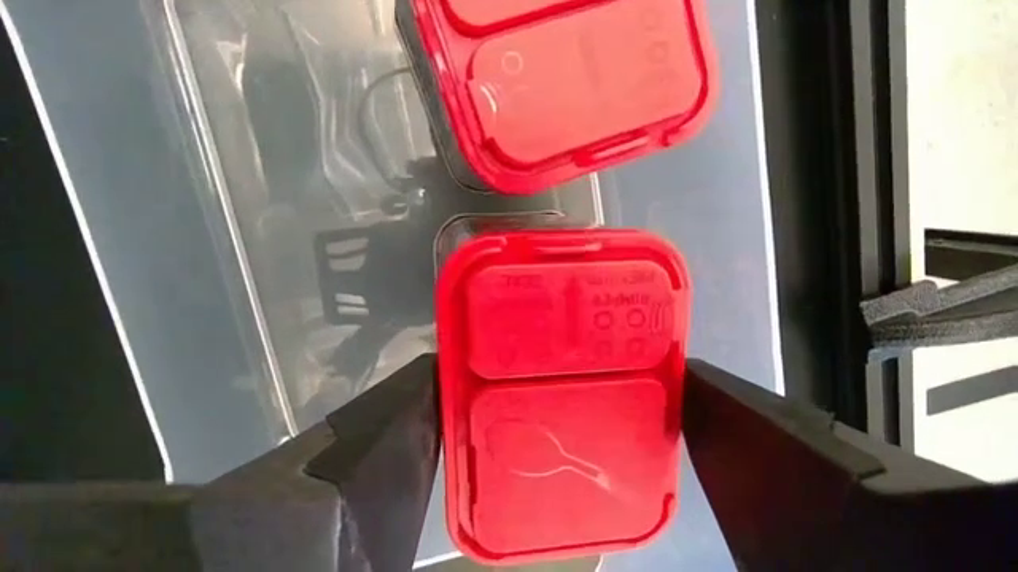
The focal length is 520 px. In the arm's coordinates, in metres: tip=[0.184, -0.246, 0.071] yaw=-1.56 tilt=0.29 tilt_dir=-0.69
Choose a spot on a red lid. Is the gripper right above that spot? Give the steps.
Red lid: at (563, 301)
Going straight down, the gripper lands at: (568, 378)
Gap right in the picture ~ -0.007 m
Gap up in the picture ~ 0.019 m
Picture right, in the arm's axes = (cos(yaw), sin(yaw)) = (cos(-1.56), sin(-1.56)) = (0.011, -1.000)
Picture up, in the arm's axes = (-sin(yaw), cos(yaw)) = (1.000, 0.011)
Move = gap right * picture right + gap up * picture up = -0.007 * (0.011, -1.000) + 0.019 * (1.000, 0.011) = (0.019, 0.007) m
Target = tip + move = (0.184, -0.246) + (0.019, 0.007) = (0.203, -0.239) m
Distance to move = sqrt(0.019**2 + 0.007**2) = 0.02025 m
Lined up (within 0.02 m)? 0.02025 >= 0.02, so no
